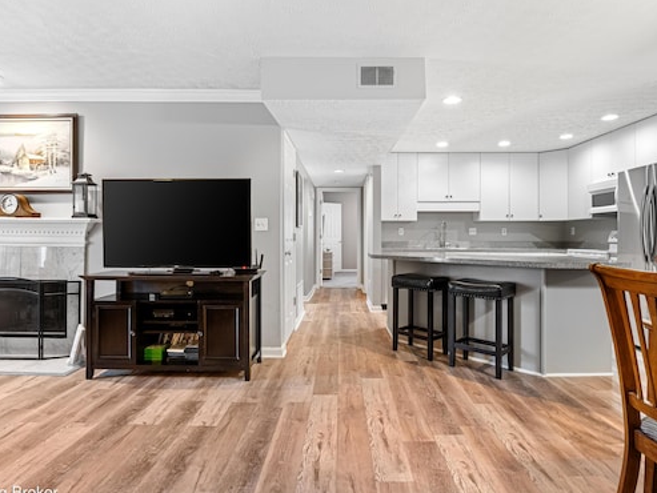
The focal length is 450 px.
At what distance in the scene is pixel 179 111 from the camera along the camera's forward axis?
156 inches

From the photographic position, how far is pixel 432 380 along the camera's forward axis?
3.41 m

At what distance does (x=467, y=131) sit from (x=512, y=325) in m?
2.45

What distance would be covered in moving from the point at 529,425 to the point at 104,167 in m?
3.82

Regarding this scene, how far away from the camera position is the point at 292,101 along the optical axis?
3208 mm

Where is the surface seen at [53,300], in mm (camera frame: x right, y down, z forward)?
(-2383, 466, 3985)

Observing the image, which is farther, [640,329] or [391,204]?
[391,204]

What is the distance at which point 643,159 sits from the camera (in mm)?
4574

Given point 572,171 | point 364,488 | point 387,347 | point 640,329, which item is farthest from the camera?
point 572,171

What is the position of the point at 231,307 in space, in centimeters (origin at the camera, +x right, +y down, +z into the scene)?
(-72, 45, 341)

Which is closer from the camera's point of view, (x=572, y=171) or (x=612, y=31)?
(x=612, y=31)

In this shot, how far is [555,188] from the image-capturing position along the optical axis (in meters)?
6.18

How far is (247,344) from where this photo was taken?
11.2 feet

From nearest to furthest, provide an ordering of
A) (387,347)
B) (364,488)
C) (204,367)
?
1. (364,488)
2. (204,367)
3. (387,347)

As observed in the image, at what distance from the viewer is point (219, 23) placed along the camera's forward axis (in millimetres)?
2648

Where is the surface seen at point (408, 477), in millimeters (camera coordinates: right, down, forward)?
(359, 1034, 2057)

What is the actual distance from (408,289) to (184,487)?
2.89 m

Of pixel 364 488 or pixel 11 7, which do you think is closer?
pixel 364 488

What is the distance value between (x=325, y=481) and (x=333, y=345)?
2475mm

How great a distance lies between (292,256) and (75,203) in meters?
2.10

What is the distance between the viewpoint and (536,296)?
353 cm

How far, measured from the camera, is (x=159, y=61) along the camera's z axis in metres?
3.27

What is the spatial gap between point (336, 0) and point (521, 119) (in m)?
2.98
